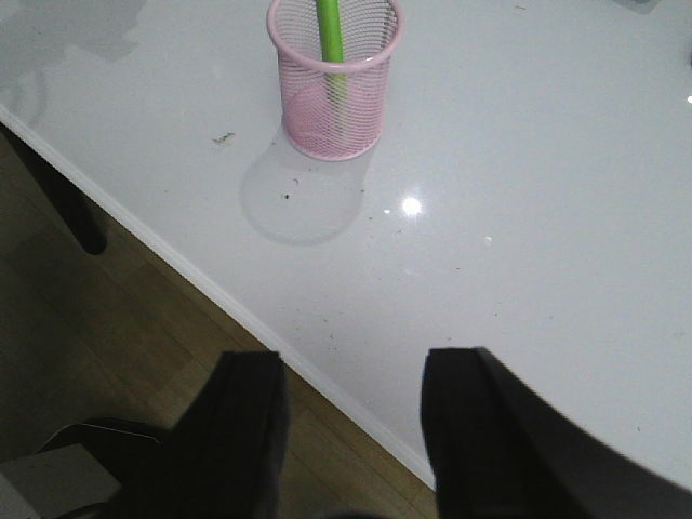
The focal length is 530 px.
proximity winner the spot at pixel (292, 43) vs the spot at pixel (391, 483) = The spot at pixel (292, 43)
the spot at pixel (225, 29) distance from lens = 48 centimetres
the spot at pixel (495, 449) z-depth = 8 centimetres
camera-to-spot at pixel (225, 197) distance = 40 centimetres
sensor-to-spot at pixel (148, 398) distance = 106 centimetres
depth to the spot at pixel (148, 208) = 39 centimetres
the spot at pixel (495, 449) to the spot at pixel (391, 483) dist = 100 centimetres
